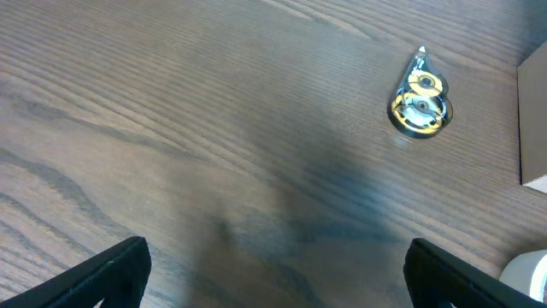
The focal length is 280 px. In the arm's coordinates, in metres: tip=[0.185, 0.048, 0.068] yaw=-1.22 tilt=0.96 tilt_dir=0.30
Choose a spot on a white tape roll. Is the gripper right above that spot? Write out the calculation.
White tape roll: pixel (523, 276)
Going straight down, the gripper lands at: (264, 276)
Gap right in the image ≈ 0.144 m
Gap up in the image ≈ -0.002 m
Image right, in the arm's axes = (cos(yaw), sin(yaw)) = (cos(-1.22), sin(-1.22)) = (0.344, -0.939)
Image up, in the arm's axes = (-sin(yaw), cos(yaw)) = (0.939, 0.344)
Move = gap right × image right + gap up × image up = 0.144 × (0.344, -0.939) + (-0.002) × (0.939, 0.344) = (0.048, -0.136) m
Target = tip + move = (0.185, 0.048) + (0.048, -0.136) = (0.233, -0.088) m
Distance to move = √(0.048² + (-0.136)²) = 0.144 m
Lined up (within 0.02 m)? 0.144 ≥ 0.02, so no
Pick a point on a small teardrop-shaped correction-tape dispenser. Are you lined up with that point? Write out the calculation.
Small teardrop-shaped correction-tape dispenser: pixel (419, 106)
Going straight down, the gripper lands at: (264, 276)
Gap right in the image ≈ 0.118 m
Gap up in the image ≈ 0.123 m
Image right, in the arm's axes = (cos(yaw), sin(yaw)) = (cos(-1.22), sin(-1.22)) = (0.344, -0.939)
Image up, in the arm's axes = (-sin(yaw), cos(yaw)) = (0.939, 0.344)
Move = gap right × image right + gap up × image up = 0.118 × (0.344, -0.939) + 0.123 × (0.939, 0.344) = (0.156, -0.068) m
Target = tip + move = (0.185, 0.048) + (0.156, -0.068) = (0.341, -0.020) m
Distance to move = √(0.156² + (-0.068)²) = 0.170 m
Lined up (within 0.02 m)? 0.170 ≥ 0.02, so no
